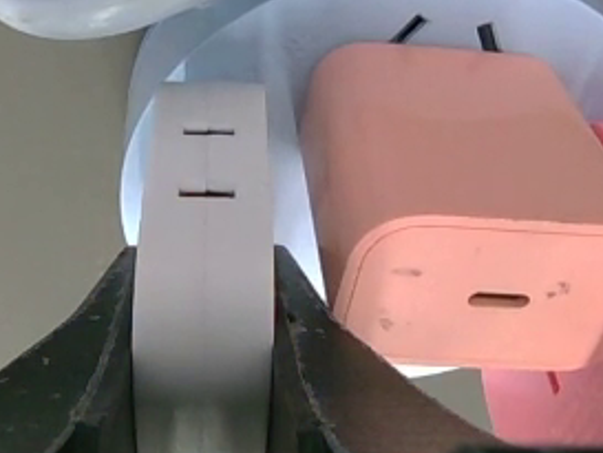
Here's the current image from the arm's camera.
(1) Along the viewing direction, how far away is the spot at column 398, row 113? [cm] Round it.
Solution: 12cm
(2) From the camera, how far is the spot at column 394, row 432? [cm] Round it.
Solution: 8cm
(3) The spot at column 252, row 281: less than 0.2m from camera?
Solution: yep
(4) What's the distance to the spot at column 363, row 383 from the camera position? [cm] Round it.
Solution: 9cm
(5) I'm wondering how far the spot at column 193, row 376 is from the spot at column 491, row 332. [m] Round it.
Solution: 0.05m
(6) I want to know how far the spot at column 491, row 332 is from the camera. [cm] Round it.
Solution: 12cm
